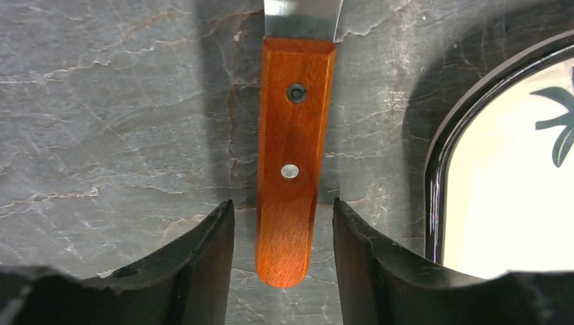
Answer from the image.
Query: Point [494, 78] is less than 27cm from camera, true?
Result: yes
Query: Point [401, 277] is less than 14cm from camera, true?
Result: yes
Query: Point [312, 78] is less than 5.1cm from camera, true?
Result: no
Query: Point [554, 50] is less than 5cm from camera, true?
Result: no
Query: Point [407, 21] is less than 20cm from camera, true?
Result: yes
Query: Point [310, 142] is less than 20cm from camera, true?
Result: yes
